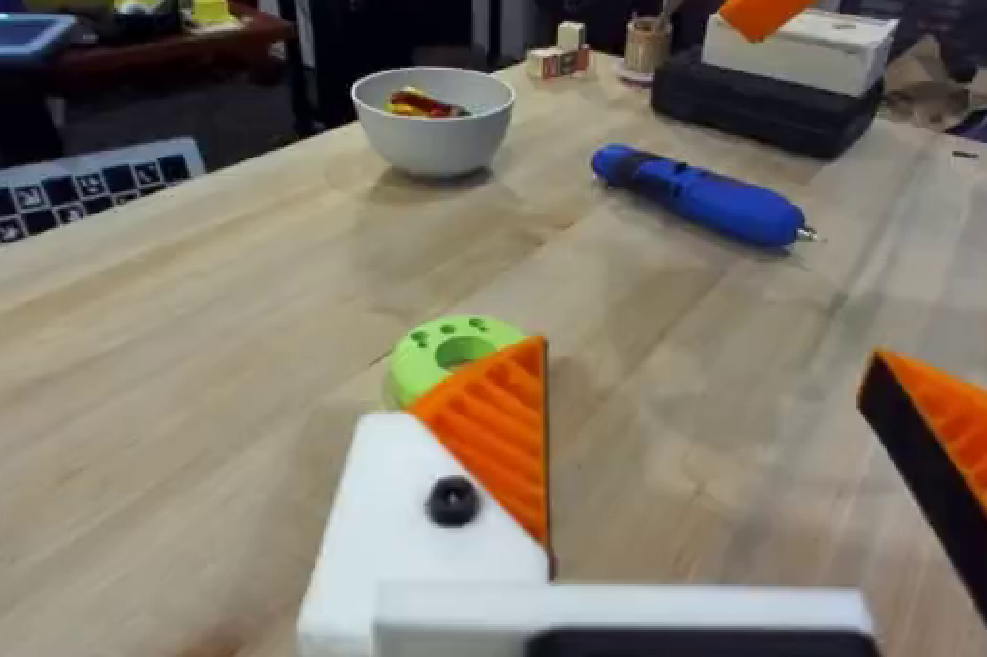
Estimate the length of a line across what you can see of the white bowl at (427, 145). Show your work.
True size: about 12.9 cm
Edge pixels: (360, 117), (506, 126)
Size in the image = sqrt((506 - 360)^2 + (126 - 117)^2) = 146 px
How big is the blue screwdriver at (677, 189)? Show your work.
True size: about 21.5 cm
Edge pixels: (591, 160), (816, 236)
Size in the image = sqrt((816 - 591)^2 + (236 - 160)^2) = 237 px
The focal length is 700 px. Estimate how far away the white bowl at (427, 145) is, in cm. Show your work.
Distance from the camera = focal length * true size / size in the image = 700 * 12.9 / 146 = 61.8 cm
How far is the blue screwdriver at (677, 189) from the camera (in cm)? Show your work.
Distance from the camera = focal length * true size / size in the image = 700 * 21.5 / 237 = 63.5 cm
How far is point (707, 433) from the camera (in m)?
0.412
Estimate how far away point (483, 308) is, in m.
0.503
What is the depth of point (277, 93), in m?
3.491
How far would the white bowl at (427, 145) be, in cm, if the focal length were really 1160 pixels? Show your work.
Distance from the camera = focal length * true size / size in the image = 1160 * 12.9 / 146 = 102.5 cm
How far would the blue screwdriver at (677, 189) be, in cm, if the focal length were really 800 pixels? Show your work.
Distance from the camera = focal length * true size / size in the image = 800 * 21.5 / 237 = 72.6 cm
